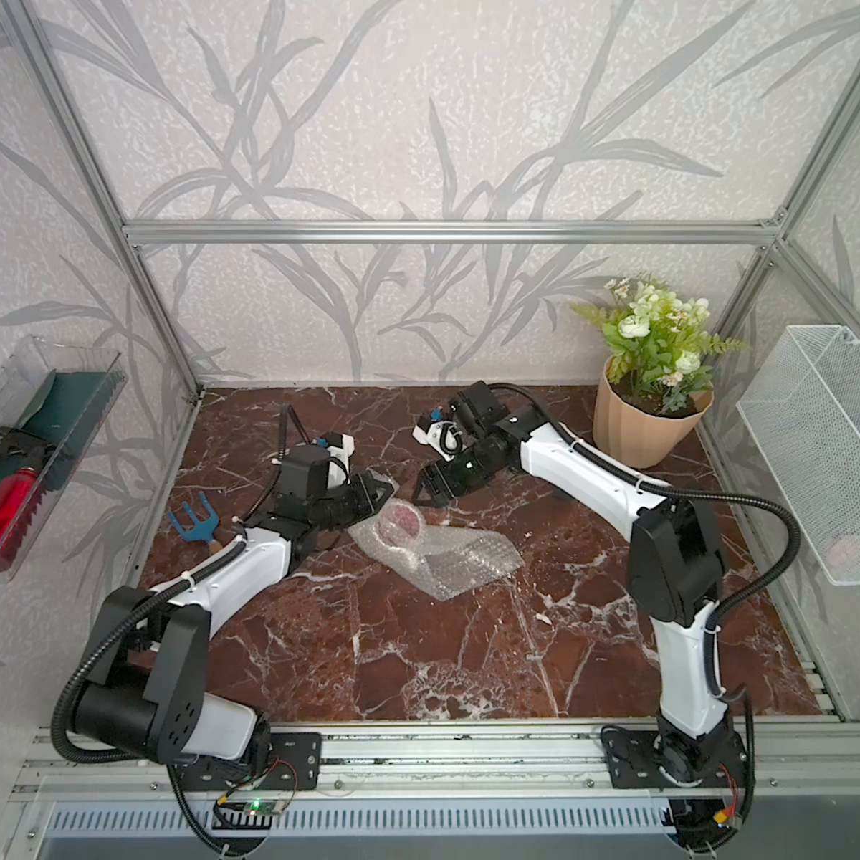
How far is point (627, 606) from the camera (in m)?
0.901
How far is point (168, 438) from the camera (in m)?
1.182
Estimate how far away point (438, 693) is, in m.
0.811
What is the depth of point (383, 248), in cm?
101.1
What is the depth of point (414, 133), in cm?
85.6
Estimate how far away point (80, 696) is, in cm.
43.7
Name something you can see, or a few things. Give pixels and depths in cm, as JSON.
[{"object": "red spray bottle", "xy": [11, 503], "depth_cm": 60.9}, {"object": "green trowel", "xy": [60, 421], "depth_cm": 73.7}]
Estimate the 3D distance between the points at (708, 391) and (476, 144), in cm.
60.7
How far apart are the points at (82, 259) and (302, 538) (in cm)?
63.5
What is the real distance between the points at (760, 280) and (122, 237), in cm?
119.3
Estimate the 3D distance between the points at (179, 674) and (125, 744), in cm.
6.8
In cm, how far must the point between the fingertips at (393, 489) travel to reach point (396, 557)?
11.4
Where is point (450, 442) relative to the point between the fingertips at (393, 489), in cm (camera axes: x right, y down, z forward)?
9.2, -8.0, -4.9
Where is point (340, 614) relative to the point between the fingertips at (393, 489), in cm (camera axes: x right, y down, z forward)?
-9.0, 21.2, 1.1
